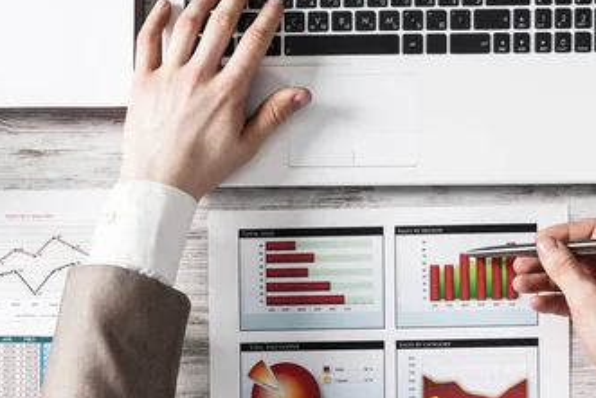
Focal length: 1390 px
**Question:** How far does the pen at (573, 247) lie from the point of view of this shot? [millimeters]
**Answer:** ~1108 mm

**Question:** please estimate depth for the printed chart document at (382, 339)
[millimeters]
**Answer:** ~1154 mm

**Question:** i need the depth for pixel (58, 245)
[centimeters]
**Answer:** ~116.1 cm

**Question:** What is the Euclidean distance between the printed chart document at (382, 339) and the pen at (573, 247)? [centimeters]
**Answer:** ~17.6 cm

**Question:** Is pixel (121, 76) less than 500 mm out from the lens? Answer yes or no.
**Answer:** no

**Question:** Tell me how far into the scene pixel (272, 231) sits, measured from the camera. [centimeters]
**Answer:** ~115.4 cm

